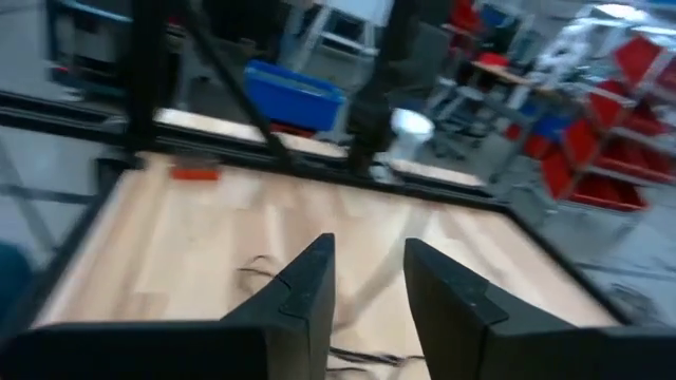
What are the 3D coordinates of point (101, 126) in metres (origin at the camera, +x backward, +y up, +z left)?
(-0.485, 0.094, 0.340)

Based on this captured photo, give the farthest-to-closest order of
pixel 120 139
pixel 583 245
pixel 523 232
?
pixel 583 245
pixel 523 232
pixel 120 139

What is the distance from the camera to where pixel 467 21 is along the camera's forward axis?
13.959 ft

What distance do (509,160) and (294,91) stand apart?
8.002 feet

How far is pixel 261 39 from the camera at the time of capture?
9.737ft

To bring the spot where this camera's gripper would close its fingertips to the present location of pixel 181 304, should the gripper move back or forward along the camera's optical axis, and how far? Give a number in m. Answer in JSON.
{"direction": "forward", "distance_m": 0.202}

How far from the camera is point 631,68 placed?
8.111ft

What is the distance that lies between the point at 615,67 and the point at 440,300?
11.214ft

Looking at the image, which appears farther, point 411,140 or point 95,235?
point 411,140

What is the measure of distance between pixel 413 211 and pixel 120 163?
1.523ft

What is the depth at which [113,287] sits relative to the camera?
0.997ft

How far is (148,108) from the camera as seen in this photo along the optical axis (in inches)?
18.73

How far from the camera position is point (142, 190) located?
1.410ft

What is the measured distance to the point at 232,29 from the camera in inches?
116.59

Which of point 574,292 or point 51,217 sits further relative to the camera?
point 51,217

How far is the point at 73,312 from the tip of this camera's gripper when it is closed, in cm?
29.1

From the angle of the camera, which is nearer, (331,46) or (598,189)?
(598,189)

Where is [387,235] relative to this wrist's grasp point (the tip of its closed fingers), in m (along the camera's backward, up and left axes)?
(-0.415, -0.049, -0.062)

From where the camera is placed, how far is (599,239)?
3014 mm

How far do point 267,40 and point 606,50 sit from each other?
2.811m

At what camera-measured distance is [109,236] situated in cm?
35.0

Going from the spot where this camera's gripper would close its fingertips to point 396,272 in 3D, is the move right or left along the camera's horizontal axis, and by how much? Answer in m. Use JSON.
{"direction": "right", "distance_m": 0.065}

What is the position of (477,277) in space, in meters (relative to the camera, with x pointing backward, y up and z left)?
(-0.077, -0.019, -0.031)

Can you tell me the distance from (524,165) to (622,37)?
123.8cm

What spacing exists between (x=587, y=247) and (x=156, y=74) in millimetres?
3322

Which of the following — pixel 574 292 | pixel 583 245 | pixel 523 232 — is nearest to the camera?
pixel 574 292

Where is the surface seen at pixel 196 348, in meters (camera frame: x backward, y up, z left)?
(-0.035, -0.016, 0.015)
